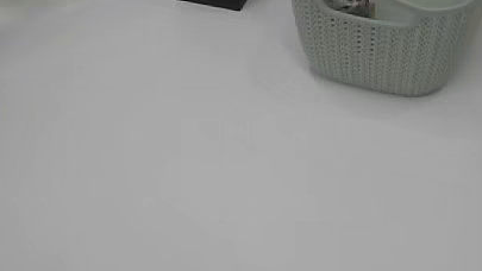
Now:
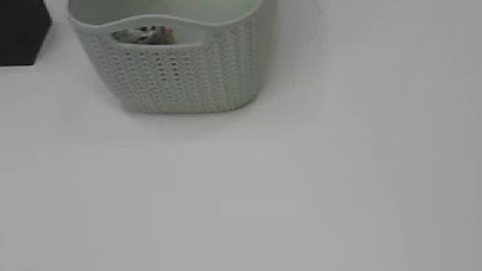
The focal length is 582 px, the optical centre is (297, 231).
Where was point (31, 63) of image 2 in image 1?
[239, 9]
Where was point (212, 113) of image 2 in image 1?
[393, 94]
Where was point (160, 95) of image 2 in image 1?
[349, 66]
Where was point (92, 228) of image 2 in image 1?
[255, 175]
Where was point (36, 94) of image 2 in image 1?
[237, 39]
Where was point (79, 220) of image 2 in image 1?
[246, 165]
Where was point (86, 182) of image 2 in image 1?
[260, 132]
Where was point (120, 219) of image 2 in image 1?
[282, 174]
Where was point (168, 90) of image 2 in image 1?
[358, 63]
